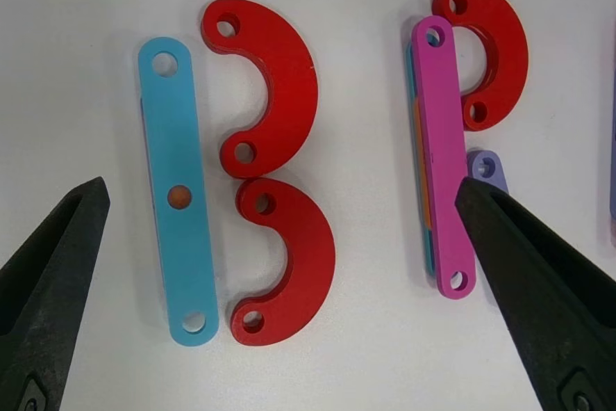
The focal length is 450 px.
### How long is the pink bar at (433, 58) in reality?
Roughly 0.130 metres.

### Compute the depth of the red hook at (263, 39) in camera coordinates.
Roughly 0.182 metres.

